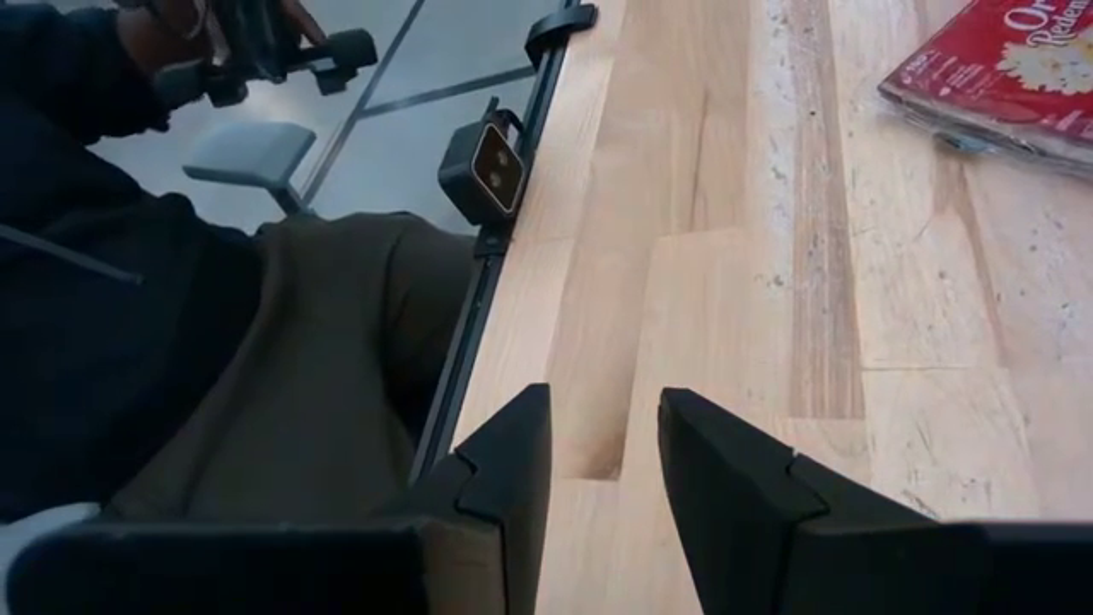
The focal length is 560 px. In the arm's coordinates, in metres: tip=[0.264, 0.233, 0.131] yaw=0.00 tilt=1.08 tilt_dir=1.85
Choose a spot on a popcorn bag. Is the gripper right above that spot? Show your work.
Popcorn bag: pixel (993, 86)
Where the gripper would land: (739, 552)
Offset right in the picture ≈ 0.154 m
Offset up in the picture ≈ 0.184 m
Picture right, in the arm's axes = (cos(yaw), sin(yaw)) = (cos(0.00), sin(0.00)) = (1.000, 0.000)
Picture up, in the arm's axes = (-sin(yaw), cos(yaw)) = (0.000, 1.000)
Move = offset right × picture right + offset up × picture up = 0.154 × (1.000, 0.000) + 0.184 × (0.000, 1.000) = (0.154, 0.184) m
Target = tip + move = (0.264, 0.233) + (0.154, 0.184) = (0.418, 0.417) m
Length of the move = √(0.154² + 0.184²) = 0.240 m
Lined up (within 0.02 m)? 0.240 ≥ 0.02, so no
